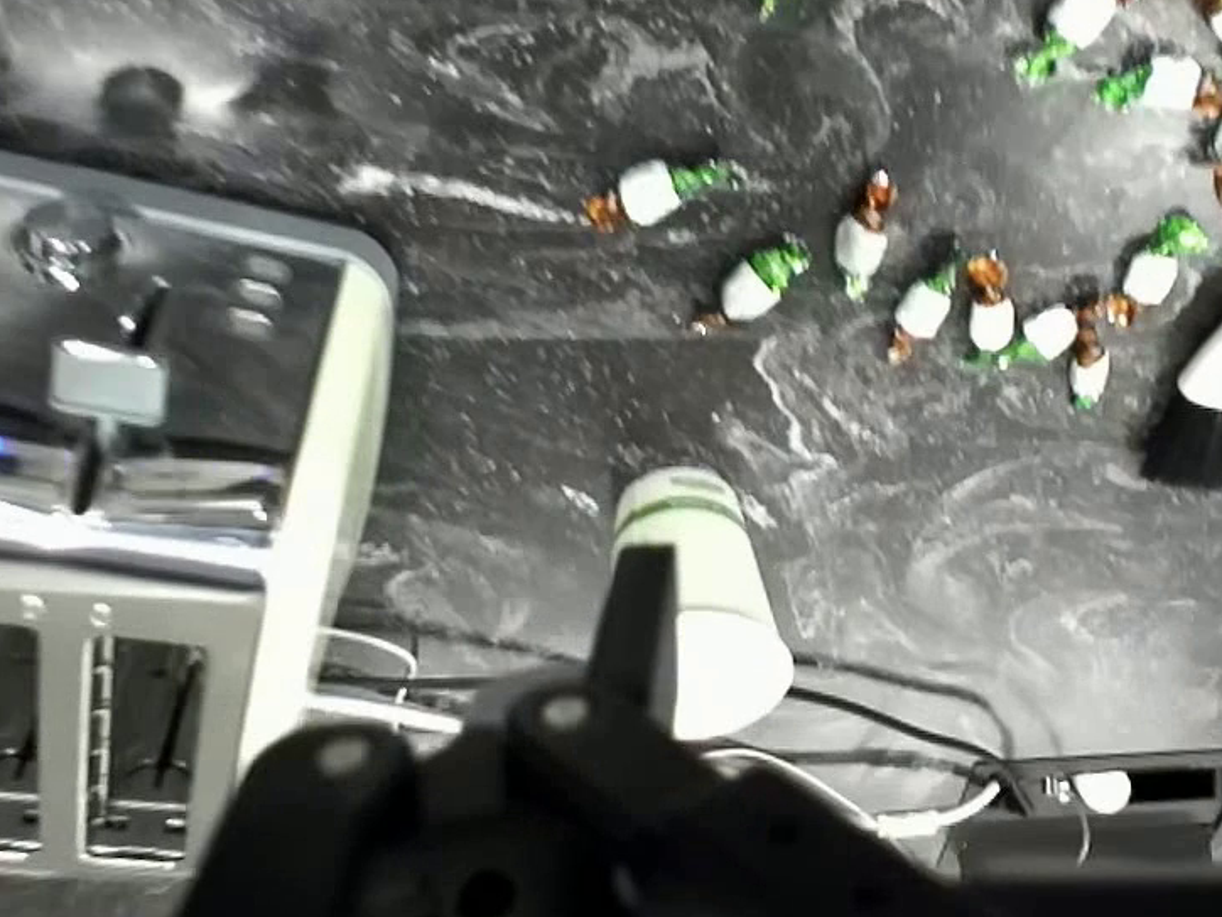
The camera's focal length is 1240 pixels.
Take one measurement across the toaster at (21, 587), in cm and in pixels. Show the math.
Real size ≈ 26.7 cm
Opposite edges: (7, 872), (42, 162)
Apparent size = √((42 − 7)² + (872 − 162)²) = 711 px
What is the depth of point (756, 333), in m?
0.565
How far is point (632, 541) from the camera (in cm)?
59.0
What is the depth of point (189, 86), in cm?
45.5
